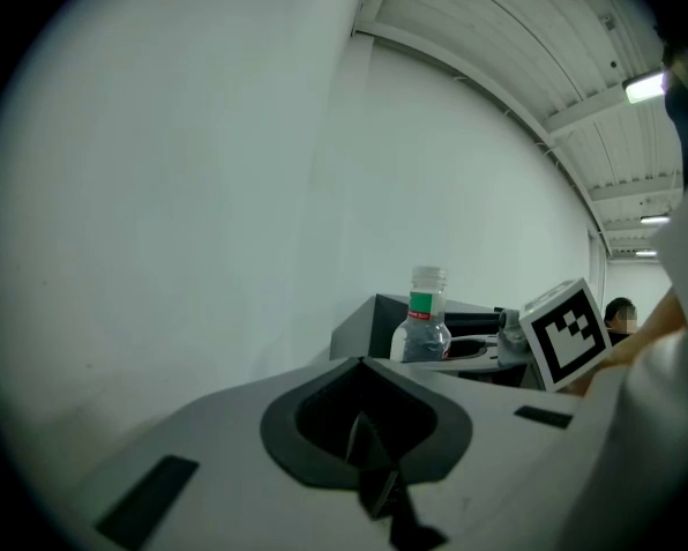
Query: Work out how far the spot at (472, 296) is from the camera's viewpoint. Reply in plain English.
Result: The camera is separated from the spot at (472, 296) by 79.5 centimetres.
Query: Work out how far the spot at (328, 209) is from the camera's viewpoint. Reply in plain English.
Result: The camera is separated from the spot at (328, 209) by 61.0 centimetres.
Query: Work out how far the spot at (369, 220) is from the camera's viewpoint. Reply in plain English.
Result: The camera is separated from the spot at (369, 220) by 68.9 centimetres.
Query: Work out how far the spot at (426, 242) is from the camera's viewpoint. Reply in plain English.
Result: The camera is separated from the spot at (426, 242) by 73.6 centimetres.
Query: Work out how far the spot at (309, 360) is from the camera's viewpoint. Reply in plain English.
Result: The camera is separated from the spot at (309, 360) by 60.6 centimetres.
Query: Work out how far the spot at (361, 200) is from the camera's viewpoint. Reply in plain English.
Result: The camera is separated from the spot at (361, 200) by 67.9 centimetres.
